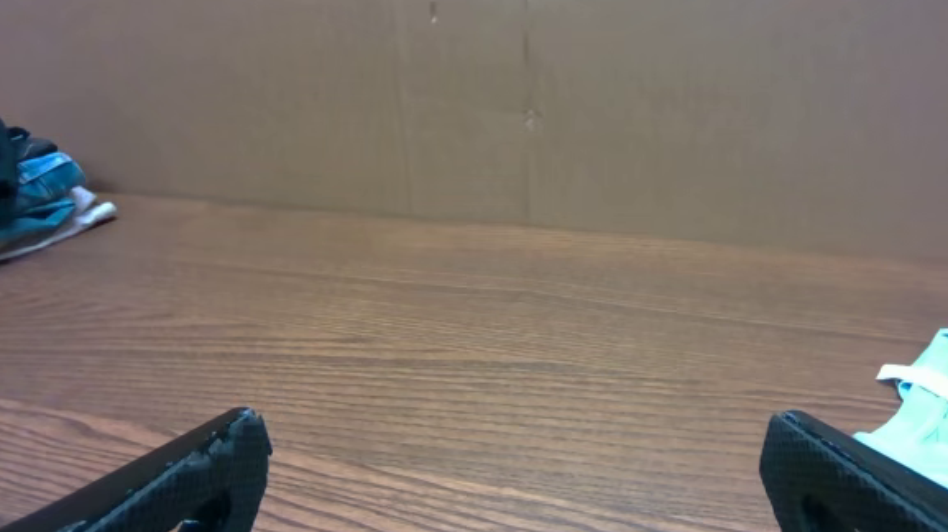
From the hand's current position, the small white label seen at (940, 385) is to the right.
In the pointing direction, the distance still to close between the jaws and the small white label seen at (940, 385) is 22.8 centimetres.
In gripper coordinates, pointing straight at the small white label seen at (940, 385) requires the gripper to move down.
